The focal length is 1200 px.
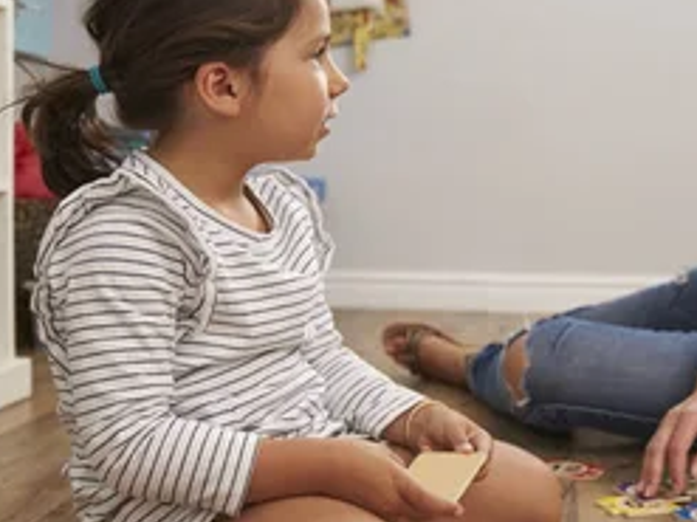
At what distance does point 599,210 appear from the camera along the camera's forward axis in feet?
10.2

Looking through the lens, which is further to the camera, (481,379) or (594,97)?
(594,97)

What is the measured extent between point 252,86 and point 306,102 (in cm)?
5

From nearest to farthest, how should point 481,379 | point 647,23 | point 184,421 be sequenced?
point 184,421, point 481,379, point 647,23

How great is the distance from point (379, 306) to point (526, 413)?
152cm

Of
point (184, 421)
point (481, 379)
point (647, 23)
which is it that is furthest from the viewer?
point (647, 23)

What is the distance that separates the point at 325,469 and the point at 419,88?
2.28 m

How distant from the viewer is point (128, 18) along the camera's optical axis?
40.8 inches

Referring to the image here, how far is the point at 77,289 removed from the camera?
0.96m

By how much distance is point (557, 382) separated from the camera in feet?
5.28

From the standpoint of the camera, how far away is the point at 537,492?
1.19 m

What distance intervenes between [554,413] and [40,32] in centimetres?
183

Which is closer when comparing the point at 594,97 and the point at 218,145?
the point at 218,145

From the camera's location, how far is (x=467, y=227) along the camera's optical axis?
3.17m

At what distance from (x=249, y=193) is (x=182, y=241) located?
176 mm

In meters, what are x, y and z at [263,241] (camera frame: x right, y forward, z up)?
(-0.07, 1.07, 0.02)

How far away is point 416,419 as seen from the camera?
114 cm

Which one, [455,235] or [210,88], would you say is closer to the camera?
[210,88]

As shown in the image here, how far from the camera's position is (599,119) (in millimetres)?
3083

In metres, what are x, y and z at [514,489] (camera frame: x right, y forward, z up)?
(0.16, 1.18, -0.22)

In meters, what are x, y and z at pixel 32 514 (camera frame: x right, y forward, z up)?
(-0.34, 1.38, -0.27)

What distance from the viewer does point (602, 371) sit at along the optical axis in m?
1.56

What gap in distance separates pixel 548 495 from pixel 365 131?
207 centimetres
